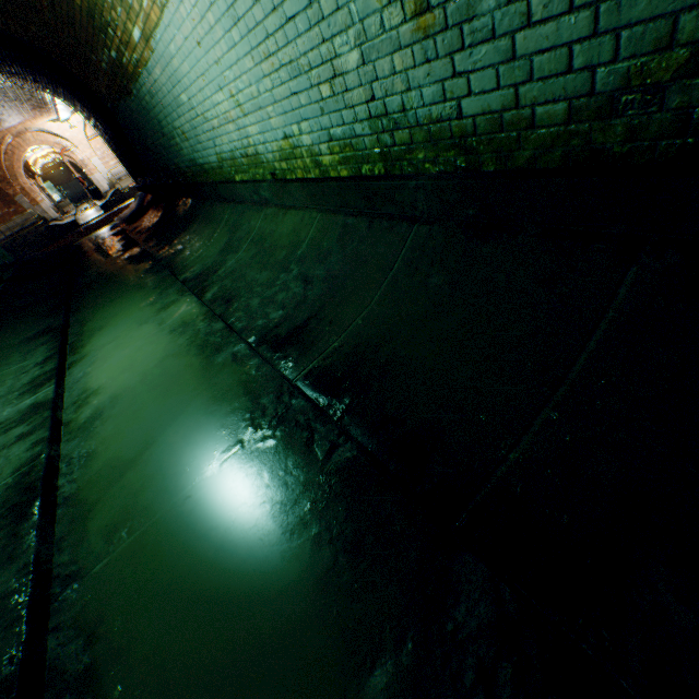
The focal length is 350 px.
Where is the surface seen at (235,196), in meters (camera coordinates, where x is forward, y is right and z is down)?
(5.07, -1.65, -2.22)

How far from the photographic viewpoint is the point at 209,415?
8.03 ft

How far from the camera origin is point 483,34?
1509 millimetres

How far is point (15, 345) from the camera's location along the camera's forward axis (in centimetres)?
498

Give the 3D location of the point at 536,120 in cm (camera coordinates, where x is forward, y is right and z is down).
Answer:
(157, 84, -103)

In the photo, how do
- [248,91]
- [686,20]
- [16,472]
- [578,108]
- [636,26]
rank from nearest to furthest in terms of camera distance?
[686,20] < [636,26] < [578,108] < [16,472] < [248,91]

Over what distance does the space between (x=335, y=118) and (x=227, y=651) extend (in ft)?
10.2

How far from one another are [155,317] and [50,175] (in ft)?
187

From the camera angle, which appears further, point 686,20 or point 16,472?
point 16,472

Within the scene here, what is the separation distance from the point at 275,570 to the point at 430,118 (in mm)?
2419

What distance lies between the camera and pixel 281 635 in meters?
1.31

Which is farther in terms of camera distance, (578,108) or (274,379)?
(274,379)

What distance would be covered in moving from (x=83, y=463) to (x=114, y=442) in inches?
9.6

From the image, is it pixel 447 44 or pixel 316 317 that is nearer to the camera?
pixel 447 44

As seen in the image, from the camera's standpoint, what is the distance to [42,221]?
2241 centimetres

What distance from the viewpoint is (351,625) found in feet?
4.10

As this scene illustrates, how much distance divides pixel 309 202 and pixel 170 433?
2438 millimetres

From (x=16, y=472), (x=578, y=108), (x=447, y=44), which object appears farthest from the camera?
(x=16, y=472)

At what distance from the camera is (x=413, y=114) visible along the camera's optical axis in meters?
2.03

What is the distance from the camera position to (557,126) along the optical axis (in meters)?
1.52

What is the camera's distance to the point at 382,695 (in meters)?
1.09

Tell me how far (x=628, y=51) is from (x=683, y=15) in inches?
5.9

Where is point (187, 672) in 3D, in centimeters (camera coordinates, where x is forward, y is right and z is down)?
(134, -62, 123)
